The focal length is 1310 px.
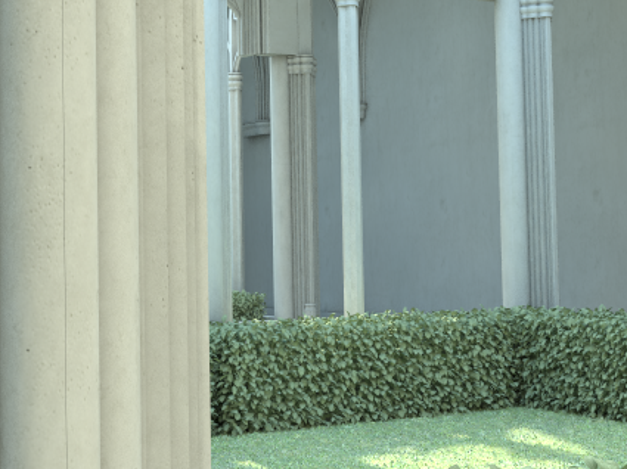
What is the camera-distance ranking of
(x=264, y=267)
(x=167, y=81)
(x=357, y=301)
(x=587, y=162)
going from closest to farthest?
(x=167, y=81)
(x=357, y=301)
(x=587, y=162)
(x=264, y=267)

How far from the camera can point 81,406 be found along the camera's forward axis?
1616 mm

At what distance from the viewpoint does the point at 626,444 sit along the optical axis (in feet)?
32.1

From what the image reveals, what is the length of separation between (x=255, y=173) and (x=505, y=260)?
1388 cm

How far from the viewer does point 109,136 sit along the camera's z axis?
1.73 meters

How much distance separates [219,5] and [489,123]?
9681 millimetres

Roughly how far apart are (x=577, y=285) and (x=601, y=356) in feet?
25.2

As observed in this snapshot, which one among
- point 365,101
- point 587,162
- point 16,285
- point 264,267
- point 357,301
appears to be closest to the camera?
point 16,285

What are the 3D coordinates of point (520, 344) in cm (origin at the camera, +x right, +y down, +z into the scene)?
(190, 101, 1225)

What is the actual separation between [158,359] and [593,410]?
9725 mm

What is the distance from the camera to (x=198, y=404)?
2.01m

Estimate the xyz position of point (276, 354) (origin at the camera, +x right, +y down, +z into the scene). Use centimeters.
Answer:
(-30, 97, 1071)

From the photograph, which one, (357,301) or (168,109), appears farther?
(357,301)

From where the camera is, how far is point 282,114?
17203 mm

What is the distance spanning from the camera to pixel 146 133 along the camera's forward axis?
6.15 feet

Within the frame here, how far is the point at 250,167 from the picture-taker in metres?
27.0

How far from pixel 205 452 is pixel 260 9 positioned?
15.4 meters

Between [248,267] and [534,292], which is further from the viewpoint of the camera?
[248,267]

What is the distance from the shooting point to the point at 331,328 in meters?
10.9

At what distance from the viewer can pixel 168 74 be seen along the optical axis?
1.93m

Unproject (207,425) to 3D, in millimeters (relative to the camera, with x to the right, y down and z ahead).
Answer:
(-165, 295, 2034)

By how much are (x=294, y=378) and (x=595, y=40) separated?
9508mm
